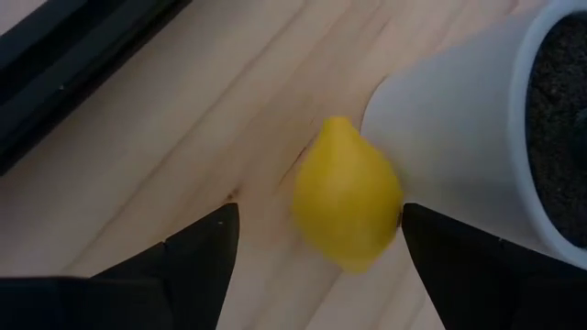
Out of the spot at 139,257 and the yellow toy lemon at 348,194, closest to the camera is the spot at 139,257.
From the viewpoint of this photo, the spot at 403,71 is 14.8 cm away.
The offset in depth of the spot at 345,221 relative to the spot at 184,261 is 4.2 cm.
The distance between the lens and the spot at 203,186 is 12.0 cm.
